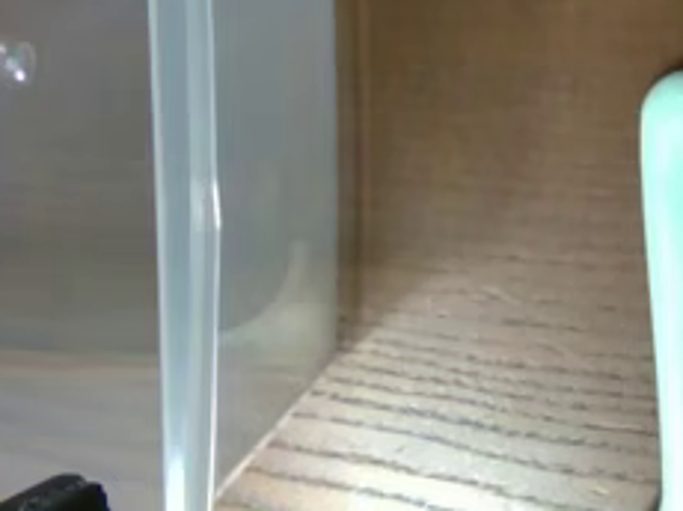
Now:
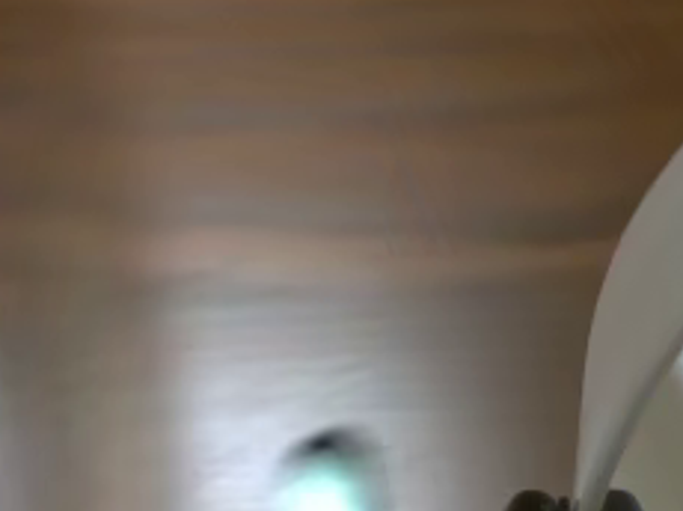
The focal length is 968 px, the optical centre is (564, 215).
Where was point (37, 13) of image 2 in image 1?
out of view
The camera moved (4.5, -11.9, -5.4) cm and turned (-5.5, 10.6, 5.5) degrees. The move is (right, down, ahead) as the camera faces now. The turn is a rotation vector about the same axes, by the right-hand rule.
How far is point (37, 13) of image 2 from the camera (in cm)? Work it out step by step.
In image 1: out of view, so can't triangulate
Estimated depth ≈ 24.6 cm
